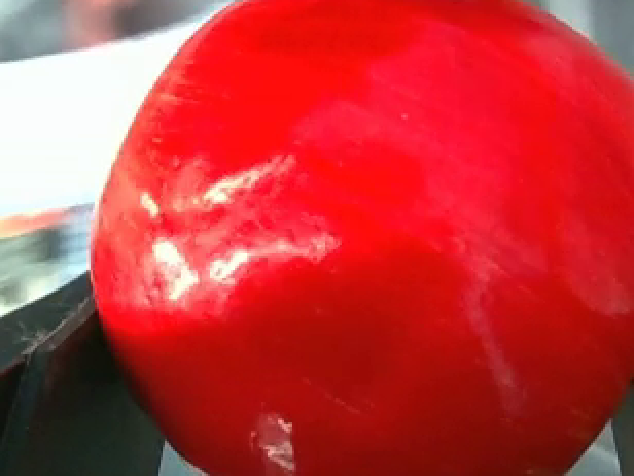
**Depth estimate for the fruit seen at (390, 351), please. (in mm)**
Approx. 83 millimeters

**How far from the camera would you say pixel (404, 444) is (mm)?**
Approx. 87 millimeters

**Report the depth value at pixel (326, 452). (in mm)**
Approx. 89 millimeters

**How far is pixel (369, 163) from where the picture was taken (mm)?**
Approx. 82 millimeters

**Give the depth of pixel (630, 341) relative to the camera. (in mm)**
Approx. 90 millimeters

